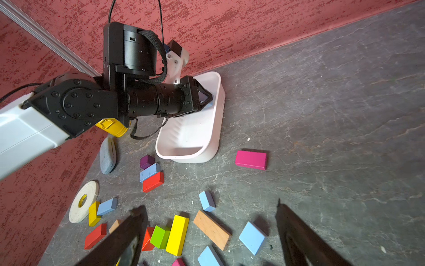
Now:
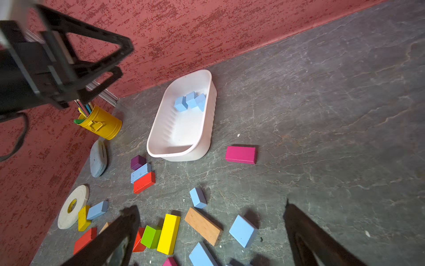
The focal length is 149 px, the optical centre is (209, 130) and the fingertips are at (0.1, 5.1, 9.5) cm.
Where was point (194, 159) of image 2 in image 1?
[203, 161]
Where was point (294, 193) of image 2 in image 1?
[305, 202]
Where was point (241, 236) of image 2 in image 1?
[251, 243]
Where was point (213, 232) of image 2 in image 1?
[222, 236]
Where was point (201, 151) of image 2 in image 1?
[210, 153]
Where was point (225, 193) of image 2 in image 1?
[235, 198]
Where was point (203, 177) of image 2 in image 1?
[211, 180]
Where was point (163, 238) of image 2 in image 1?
[172, 239]
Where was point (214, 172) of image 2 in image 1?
[223, 176]
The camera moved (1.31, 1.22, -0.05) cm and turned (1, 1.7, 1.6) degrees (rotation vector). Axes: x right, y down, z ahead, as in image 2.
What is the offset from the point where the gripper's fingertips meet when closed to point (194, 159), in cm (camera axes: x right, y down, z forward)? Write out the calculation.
In image 1: (203, 161)
Lens distortion: small
Without the rotation = (203, 161) rotated by (-1, -1.7, -1.6) degrees = (199, 164)
Disparity in x = 199 - 194 = 5 px, too small to triangulate
Depth ≈ 35.4 cm
Right of the camera ≈ -3.6 cm
Down from the camera ≈ 6.4 cm
From the fingertips = (right, down, depth) - fingertips = (-3.6, 6.4, 35.4) - (0.1, 5.1, 9.5) = (-3.7, 1.3, 25.9) cm
Between the fingers? no
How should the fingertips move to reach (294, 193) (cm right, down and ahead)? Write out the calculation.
In image 1: (305, 202)
Lens distortion: small
Without the rotation = (305, 202) rotated by (-1, -1.7, -1.6) degrees = (302, 201)
Disparity in x = 302 - 294 = 8 px, too small to triangulate
Depth ≈ 24.4 cm
Right of the camera ≈ 13.8 cm
Down from the camera ≈ 9.6 cm
From the fingertips = (right, down, depth) - fingertips = (13.8, 9.6, 24.4) - (0.1, 5.1, 9.5) = (13.7, 4.5, 14.9) cm
Between the fingers? no
